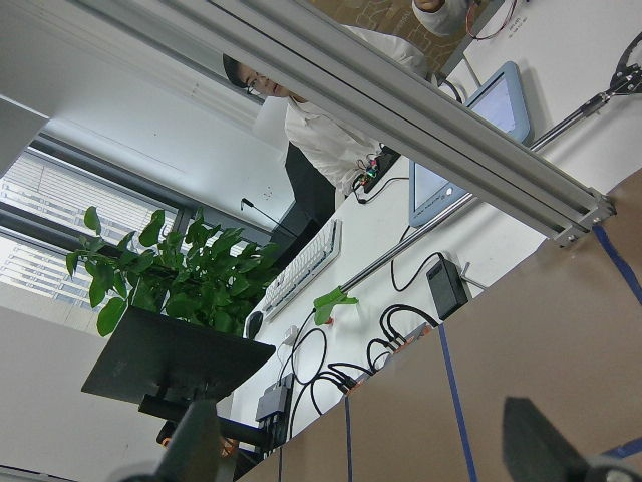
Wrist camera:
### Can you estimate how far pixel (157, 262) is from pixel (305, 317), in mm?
1914 mm

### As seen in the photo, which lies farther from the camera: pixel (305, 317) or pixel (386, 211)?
pixel (305, 317)

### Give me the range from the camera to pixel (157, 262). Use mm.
2910 mm

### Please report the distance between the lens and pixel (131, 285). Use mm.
2831 mm

